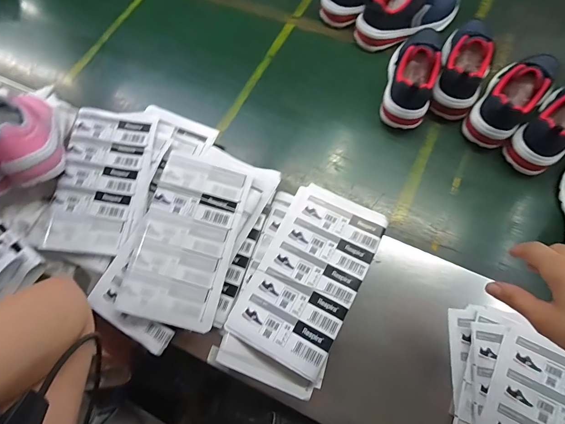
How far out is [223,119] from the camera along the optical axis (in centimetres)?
62.5

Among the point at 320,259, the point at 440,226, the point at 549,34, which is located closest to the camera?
the point at 320,259

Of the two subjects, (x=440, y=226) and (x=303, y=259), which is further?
(x=440, y=226)

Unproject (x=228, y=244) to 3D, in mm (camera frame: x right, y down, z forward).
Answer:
(-77, 46, 473)

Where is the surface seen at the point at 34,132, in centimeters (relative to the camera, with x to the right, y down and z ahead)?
(-36.4, -11.6, 49.4)

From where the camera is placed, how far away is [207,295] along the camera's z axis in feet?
1.490

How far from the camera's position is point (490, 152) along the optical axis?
1.878ft

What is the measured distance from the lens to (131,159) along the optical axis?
54.6cm

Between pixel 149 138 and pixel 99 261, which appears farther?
pixel 149 138

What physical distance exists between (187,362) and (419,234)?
0.685 m

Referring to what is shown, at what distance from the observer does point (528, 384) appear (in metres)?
0.400

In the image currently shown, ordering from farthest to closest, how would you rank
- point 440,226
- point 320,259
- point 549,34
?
point 549,34, point 440,226, point 320,259

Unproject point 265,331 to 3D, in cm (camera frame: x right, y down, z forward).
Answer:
(-2.2, 15.6, 43.3)

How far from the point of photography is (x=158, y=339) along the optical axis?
450 millimetres

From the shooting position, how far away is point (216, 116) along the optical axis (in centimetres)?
65.9

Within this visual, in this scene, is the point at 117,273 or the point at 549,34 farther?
the point at 549,34

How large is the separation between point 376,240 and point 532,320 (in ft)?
0.717

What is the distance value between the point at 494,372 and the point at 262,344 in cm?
29.4

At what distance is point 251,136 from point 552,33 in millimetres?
623

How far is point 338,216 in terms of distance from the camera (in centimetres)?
49.5

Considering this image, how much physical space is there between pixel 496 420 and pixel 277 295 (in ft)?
0.986

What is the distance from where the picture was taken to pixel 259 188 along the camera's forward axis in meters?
0.502

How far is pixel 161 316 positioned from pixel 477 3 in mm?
837
